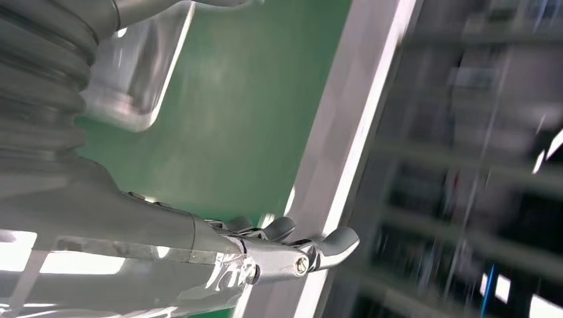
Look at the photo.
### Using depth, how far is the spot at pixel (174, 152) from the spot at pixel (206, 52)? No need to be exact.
About 0.14 m.

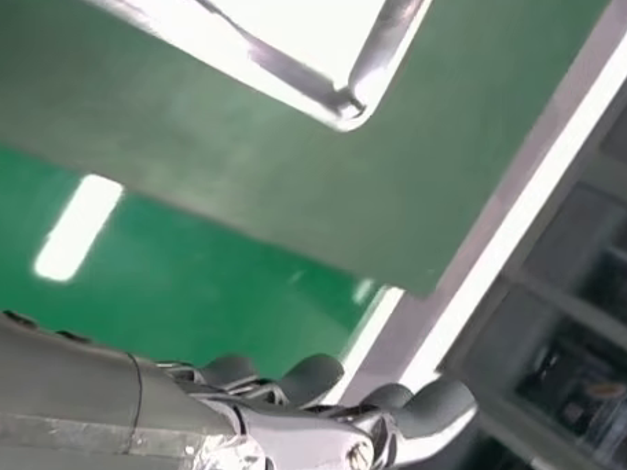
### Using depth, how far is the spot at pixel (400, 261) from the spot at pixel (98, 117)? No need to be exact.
About 0.38 m.

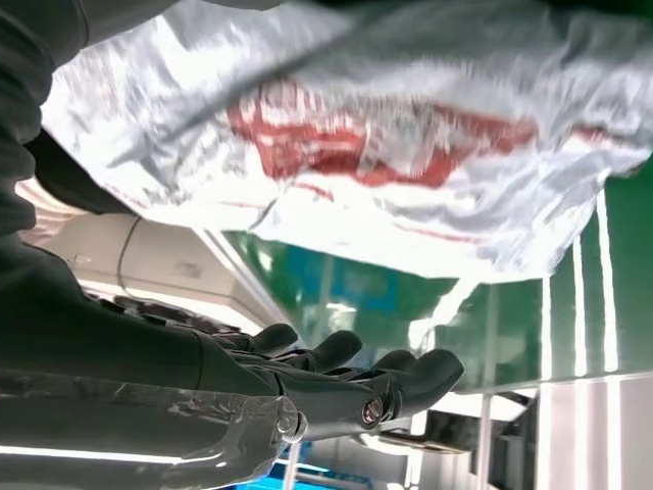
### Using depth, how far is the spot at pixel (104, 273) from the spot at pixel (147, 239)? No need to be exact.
About 0.13 m.

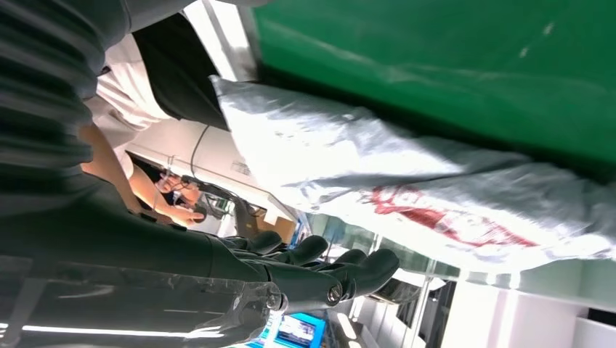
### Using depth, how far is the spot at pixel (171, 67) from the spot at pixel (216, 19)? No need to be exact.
About 0.59 m.

